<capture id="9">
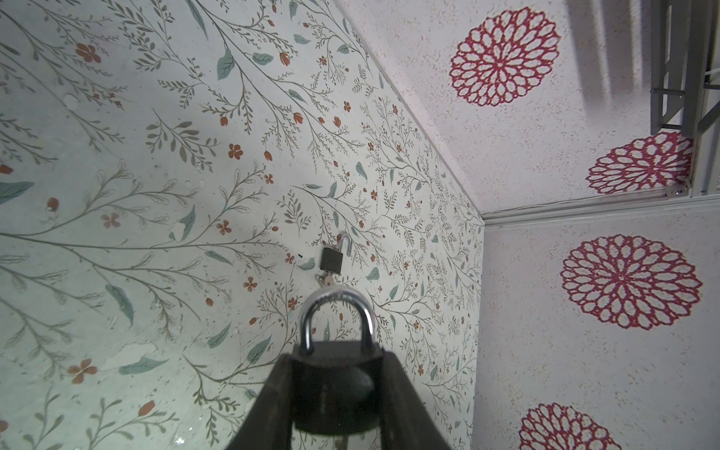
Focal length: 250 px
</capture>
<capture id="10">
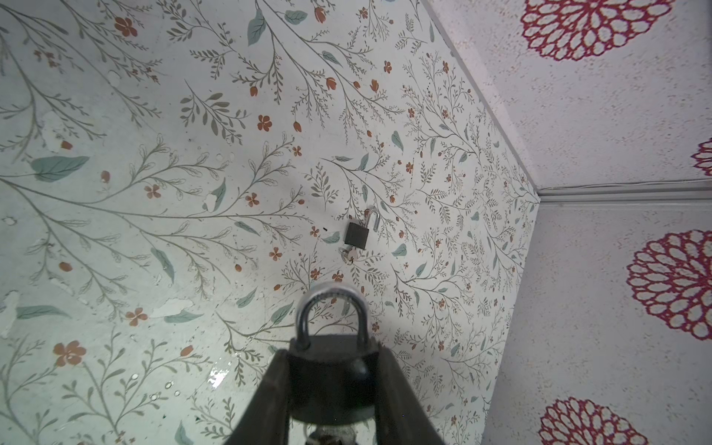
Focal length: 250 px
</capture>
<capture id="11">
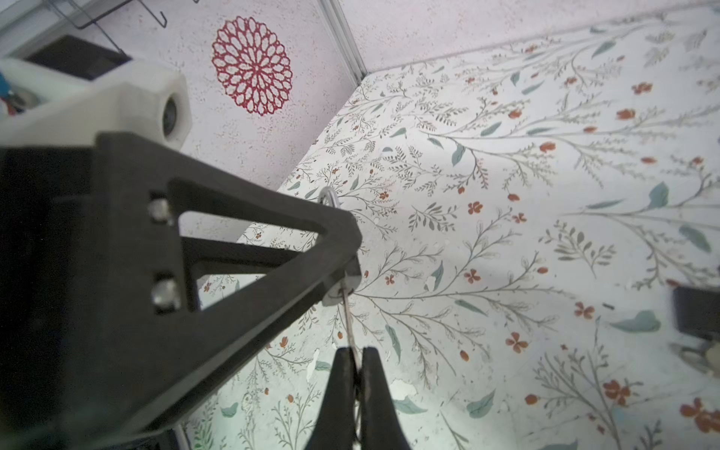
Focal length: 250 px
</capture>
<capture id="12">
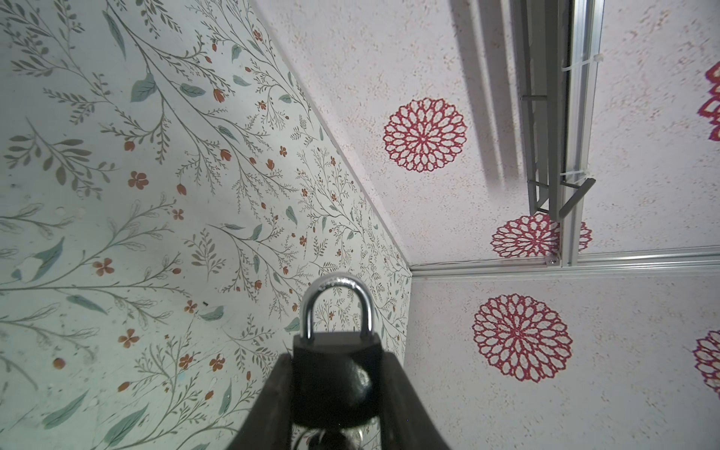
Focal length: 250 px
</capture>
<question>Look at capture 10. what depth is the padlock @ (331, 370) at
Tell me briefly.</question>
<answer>Maybe 8.2 centimeters.</answer>
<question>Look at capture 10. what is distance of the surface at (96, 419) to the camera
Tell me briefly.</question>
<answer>About 20.6 centimeters from the camera.</answer>
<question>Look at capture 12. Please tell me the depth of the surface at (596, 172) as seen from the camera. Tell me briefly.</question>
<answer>Somewhere near 49.0 centimeters.</answer>
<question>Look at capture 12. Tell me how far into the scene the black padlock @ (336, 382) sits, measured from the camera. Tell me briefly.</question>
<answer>That's 8.4 centimeters.</answer>
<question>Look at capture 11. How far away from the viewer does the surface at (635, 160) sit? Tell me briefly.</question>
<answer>Close to 23.7 centimeters.</answer>
